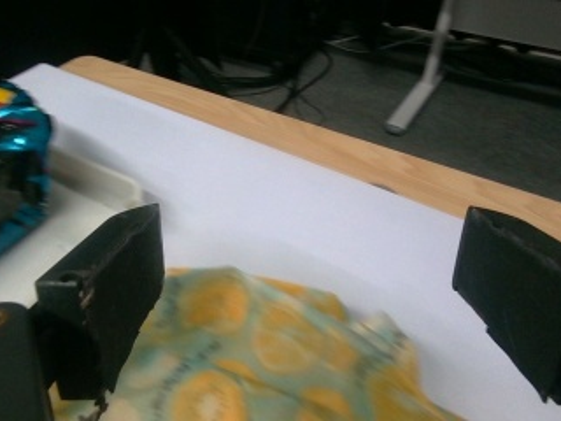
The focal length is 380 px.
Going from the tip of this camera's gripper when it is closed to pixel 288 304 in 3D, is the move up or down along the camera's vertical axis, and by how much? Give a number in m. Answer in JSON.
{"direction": "down", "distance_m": 0.052}

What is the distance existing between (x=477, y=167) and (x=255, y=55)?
3.134ft

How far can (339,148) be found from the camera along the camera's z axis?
446mm

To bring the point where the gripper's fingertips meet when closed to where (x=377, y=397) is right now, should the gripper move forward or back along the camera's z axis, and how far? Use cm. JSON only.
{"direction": "forward", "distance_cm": 8.9}

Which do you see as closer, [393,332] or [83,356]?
[83,356]

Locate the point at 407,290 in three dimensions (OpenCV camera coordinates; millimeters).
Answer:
(99, 62, 301)

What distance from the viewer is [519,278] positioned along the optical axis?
0.254ft

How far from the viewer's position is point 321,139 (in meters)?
0.457

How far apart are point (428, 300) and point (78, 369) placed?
275 millimetres

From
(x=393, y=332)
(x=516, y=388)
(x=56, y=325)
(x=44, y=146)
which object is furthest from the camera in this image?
(x=44, y=146)

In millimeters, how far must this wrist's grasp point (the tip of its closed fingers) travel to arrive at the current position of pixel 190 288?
146

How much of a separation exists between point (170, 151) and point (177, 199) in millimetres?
75

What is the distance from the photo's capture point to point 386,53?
5.882ft

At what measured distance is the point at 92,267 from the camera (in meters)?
0.066

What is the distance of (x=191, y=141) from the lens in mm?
432

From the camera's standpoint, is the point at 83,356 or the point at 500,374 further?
the point at 500,374

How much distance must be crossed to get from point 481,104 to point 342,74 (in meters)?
0.575

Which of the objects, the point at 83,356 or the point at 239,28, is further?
the point at 239,28

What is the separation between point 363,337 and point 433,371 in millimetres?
76

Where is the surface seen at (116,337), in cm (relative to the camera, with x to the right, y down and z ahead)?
(-3.1, 2.4, 7.2)

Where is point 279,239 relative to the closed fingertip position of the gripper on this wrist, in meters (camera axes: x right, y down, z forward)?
(-0.007, 0.019, 0.226)

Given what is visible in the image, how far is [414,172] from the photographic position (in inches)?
16.28

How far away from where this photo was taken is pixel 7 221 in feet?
1.023

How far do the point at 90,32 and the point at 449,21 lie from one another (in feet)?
4.248

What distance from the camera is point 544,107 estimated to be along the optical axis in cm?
149.8

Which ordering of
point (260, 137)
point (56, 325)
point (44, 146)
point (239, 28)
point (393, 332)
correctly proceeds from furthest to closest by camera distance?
point (239, 28) → point (260, 137) → point (44, 146) → point (393, 332) → point (56, 325)

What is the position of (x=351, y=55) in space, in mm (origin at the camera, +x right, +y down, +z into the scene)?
(334, -732, 1800)
